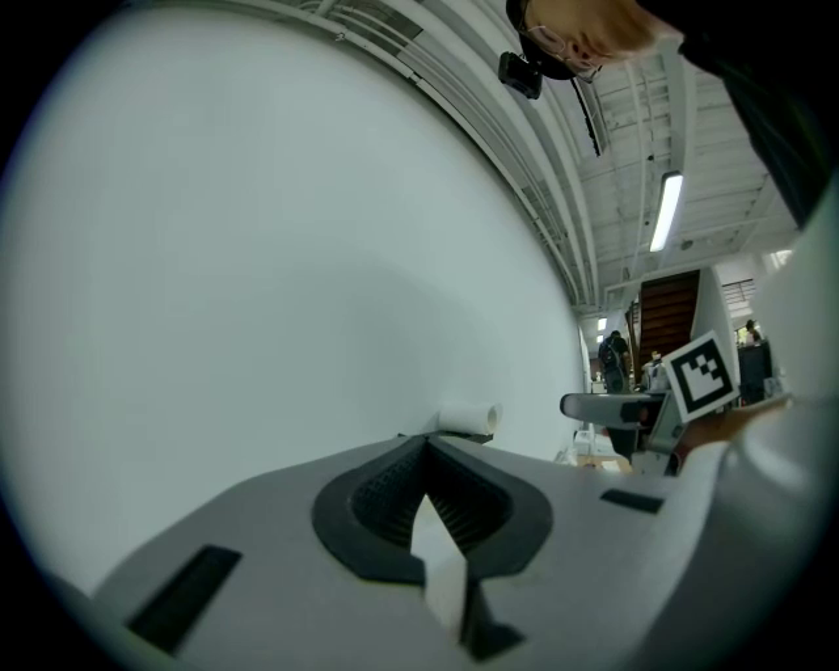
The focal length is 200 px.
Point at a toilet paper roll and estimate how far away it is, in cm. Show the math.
Pixel: (462, 418)
Endpoints: (439, 417), (500, 419)
Span in pixels = √((500 - 439)² + (419 - 417)²) = 61 px
True span ≈ 11.1 cm
Distance from the camera = focal length × true span / span in pixels = 200 × 11.1 / 61 = 36.4 cm
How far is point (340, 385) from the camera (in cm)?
25.5
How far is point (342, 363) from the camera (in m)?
0.264
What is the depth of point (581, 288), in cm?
243.9
